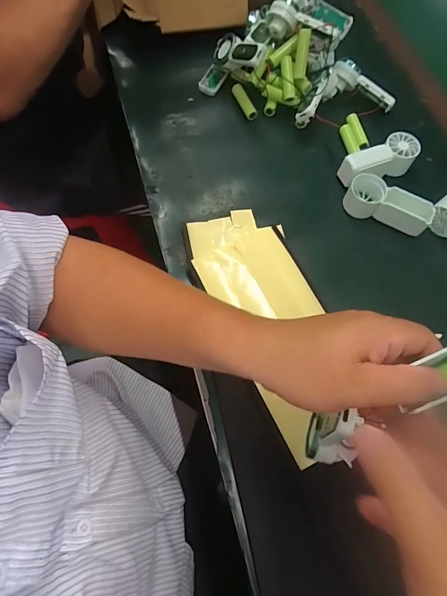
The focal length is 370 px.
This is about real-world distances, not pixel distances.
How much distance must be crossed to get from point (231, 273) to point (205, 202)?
10.3 cm

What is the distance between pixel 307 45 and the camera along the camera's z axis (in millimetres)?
440

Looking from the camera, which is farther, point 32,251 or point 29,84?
point 29,84

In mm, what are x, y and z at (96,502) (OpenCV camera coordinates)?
(-98, 157, 283)

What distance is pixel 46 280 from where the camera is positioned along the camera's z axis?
27.6cm

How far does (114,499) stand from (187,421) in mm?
186

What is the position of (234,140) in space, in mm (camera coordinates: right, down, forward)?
(13, -200, 470)

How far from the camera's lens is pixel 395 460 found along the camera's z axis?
184mm

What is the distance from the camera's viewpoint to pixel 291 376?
0.214 metres

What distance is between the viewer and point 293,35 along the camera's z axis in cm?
45.6

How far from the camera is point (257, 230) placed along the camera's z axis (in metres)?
0.407

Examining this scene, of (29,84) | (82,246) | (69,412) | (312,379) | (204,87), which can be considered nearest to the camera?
(312,379)

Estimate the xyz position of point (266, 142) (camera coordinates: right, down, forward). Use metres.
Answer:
(0.056, -0.200, 0.473)

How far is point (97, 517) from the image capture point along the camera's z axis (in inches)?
10.98

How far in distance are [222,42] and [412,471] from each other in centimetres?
50.8

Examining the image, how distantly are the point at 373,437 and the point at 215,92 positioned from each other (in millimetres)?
466

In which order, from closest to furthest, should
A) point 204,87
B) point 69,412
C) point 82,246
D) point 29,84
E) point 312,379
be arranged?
1. point 312,379
2. point 69,412
3. point 82,246
4. point 29,84
5. point 204,87

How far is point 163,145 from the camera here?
46.2 centimetres

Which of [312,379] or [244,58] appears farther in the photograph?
[244,58]

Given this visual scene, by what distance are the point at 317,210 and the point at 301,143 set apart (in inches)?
4.30

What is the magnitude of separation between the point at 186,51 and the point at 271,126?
0.544 ft

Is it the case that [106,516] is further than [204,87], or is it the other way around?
[204,87]

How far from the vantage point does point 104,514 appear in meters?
0.284
